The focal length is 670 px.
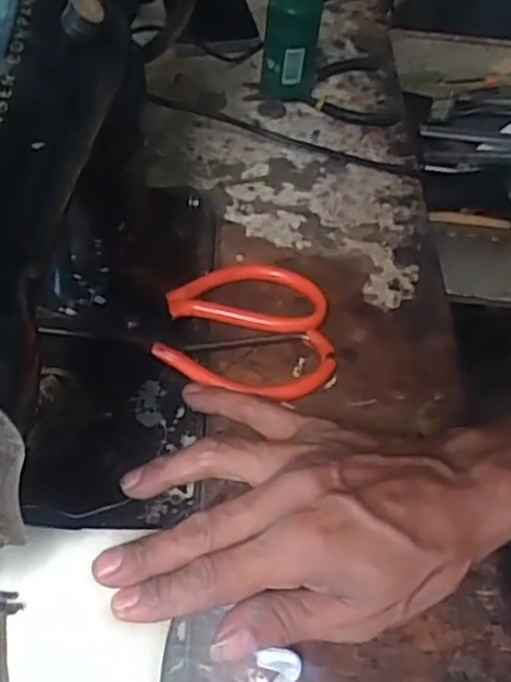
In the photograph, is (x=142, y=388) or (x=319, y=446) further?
(x=142, y=388)

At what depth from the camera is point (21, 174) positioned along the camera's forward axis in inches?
9.66

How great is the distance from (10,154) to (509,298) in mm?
522

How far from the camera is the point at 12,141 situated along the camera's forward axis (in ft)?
0.81

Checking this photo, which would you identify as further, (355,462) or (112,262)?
(112,262)

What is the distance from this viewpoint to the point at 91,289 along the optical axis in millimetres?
404

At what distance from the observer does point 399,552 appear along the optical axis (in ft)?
0.95

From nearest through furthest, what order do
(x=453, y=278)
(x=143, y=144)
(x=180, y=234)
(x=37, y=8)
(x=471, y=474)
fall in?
(x=37, y=8) < (x=471, y=474) < (x=143, y=144) < (x=180, y=234) < (x=453, y=278)

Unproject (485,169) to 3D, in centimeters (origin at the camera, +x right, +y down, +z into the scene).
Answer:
(21.5, -16.3, 66.5)

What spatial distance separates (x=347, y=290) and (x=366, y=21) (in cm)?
34.3

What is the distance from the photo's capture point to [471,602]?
331 millimetres

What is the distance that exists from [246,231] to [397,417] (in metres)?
0.17

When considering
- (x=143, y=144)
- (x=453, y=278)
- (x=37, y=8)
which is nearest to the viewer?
(x=37, y=8)

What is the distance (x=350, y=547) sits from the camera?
0.29 metres

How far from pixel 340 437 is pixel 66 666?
0.16 meters

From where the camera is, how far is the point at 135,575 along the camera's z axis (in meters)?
0.31

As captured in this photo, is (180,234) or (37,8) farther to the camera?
(180,234)

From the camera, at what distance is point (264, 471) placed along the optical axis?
32.3cm

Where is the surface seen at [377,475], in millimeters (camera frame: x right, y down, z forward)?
(54, 60, 311)

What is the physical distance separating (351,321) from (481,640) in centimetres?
19.0

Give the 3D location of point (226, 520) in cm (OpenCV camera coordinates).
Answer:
(-1.4, 8.2, 30.9)

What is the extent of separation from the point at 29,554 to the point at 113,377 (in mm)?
113

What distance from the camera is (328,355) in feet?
1.32
